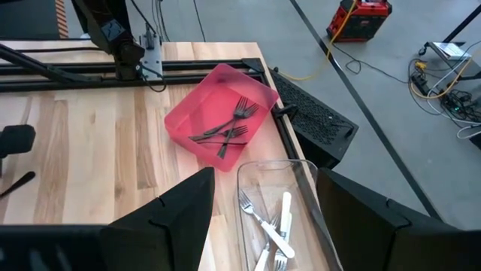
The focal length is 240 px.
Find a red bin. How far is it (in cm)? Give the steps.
Location: (225, 113)
Endpoints: (189, 93), (252, 135)
Apparent span = sqrt((252 - 189)^2 + (135 - 93)^2) = 76 px
Physical span ≈ 19.0 cm
Distance from the camera = focal length * physical span / apparent span = 240 * 19.0 / 76 = 60.0 cm
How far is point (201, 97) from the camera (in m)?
0.647
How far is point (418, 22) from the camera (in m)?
3.123
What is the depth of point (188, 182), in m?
0.087
